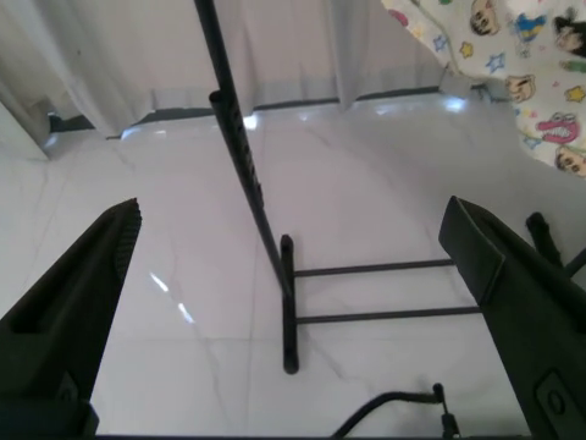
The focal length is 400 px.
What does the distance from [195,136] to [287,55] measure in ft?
1.48

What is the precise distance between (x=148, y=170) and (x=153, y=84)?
1.099 ft

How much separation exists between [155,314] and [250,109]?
826mm

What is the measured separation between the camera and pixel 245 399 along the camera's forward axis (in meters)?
1.00

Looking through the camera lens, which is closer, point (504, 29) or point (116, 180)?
point (504, 29)

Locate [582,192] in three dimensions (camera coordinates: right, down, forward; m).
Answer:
(0.848, -0.080, 1.222)

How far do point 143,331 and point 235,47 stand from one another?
3.145 ft

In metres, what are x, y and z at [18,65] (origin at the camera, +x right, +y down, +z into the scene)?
(-0.988, -0.559, 1.332)

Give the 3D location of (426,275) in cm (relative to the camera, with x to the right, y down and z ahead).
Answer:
(37.1, 15.7, 113.3)

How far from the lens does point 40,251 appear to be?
1.30 metres

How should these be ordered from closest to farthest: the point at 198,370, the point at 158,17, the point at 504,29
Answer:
1. the point at 504,29
2. the point at 198,370
3. the point at 158,17

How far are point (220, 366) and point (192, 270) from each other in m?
0.31

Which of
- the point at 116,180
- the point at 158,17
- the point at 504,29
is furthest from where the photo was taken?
the point at 116,180

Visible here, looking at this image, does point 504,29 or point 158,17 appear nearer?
point 504,29

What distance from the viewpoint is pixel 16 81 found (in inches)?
54.04

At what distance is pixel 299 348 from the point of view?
3.464 ft

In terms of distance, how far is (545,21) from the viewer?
469mm

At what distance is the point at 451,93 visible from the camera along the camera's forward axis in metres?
1.45

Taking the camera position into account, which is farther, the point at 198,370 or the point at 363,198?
the point at 363,198

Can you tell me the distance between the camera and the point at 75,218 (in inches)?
53.35

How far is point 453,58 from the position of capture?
640 millimetres

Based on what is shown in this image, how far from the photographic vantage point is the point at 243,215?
1.29m

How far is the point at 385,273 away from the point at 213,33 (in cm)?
86.7
